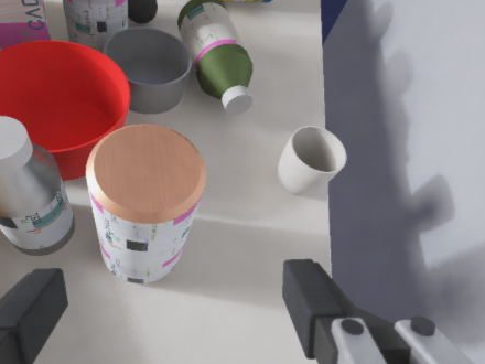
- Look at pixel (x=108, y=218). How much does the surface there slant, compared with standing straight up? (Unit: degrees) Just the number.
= 0
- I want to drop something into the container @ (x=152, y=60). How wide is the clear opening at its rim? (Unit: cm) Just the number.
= 8.5
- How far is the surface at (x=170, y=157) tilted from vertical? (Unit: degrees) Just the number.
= 90
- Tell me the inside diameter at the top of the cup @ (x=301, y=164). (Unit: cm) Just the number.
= 5.2
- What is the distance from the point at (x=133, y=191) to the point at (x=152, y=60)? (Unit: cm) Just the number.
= 27.0
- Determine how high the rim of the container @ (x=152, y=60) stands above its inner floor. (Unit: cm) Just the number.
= 3.6
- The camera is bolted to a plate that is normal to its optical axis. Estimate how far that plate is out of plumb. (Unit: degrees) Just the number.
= 54
